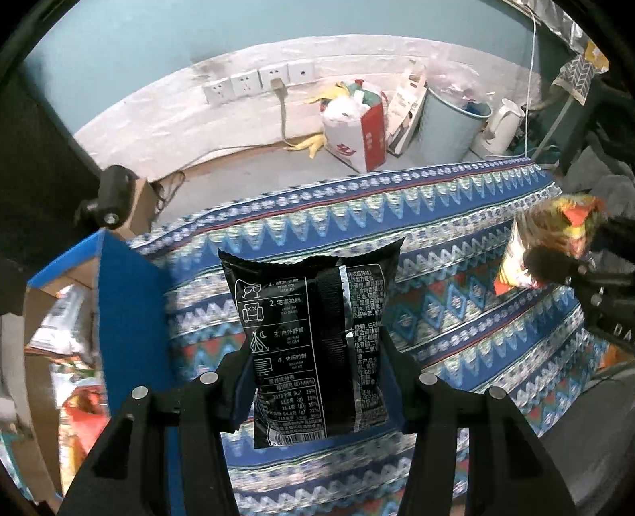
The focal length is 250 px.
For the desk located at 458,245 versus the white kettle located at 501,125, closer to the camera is the desk.
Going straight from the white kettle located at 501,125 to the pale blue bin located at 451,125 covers 364 mm.
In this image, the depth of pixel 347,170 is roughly 792 mm.
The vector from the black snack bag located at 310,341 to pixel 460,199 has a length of 299 mm.
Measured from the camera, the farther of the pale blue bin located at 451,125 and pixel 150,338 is the pale blue bin located at 451,125.
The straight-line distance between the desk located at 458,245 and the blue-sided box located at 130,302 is 373 mm.
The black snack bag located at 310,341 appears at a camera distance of 96 mm.
